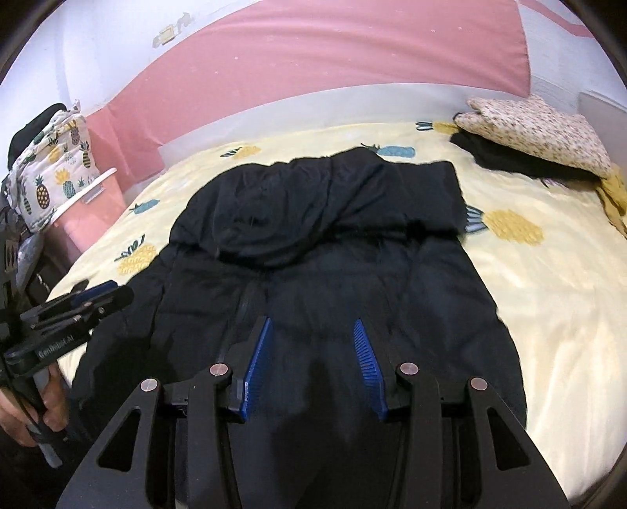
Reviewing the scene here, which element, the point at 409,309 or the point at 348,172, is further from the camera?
the point at 348,172

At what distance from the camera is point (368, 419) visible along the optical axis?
0.452 ft

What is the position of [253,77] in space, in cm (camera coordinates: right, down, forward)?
(-22.2, -70.0, 69.7)

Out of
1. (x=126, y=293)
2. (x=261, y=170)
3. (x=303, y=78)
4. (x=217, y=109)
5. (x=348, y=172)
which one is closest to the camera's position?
(x=126, y=293)

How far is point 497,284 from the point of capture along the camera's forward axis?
8.78 inches

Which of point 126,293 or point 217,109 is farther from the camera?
point 217,109

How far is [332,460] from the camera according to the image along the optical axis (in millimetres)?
116

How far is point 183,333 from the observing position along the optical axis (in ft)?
0.69

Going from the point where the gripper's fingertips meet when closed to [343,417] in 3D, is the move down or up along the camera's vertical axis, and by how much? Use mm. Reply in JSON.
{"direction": "down", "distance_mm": 71}

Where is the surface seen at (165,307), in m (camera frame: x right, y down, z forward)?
(-0.173, 0.053, 0.243)

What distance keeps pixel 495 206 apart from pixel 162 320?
1.750 feet

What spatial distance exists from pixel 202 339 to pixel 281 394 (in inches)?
3.74

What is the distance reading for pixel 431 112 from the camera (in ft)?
2.13

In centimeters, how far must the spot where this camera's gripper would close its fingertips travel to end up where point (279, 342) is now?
7.4

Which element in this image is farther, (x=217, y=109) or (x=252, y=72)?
(x=217, y=109)

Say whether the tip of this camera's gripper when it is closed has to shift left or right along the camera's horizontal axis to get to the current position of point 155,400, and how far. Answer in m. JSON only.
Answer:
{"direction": "left", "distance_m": 0.049}

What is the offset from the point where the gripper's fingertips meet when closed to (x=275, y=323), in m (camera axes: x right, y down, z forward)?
(-0.034, 0.018, 0.079)

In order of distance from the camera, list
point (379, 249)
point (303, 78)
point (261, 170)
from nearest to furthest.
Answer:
1. point (379, 249)
2. point (261, 170)
3. point (303, 78)

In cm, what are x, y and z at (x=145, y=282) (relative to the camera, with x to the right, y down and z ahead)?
(-23.8, 2.9, 28.6)

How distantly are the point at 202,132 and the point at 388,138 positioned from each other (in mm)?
795

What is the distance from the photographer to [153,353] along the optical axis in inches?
7.80

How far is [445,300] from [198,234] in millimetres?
327

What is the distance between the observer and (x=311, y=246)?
0.929ft

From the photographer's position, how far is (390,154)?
57.5 centimetres

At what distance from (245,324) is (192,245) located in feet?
0.64

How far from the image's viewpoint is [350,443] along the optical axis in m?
0.12

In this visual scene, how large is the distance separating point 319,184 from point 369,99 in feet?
2.08
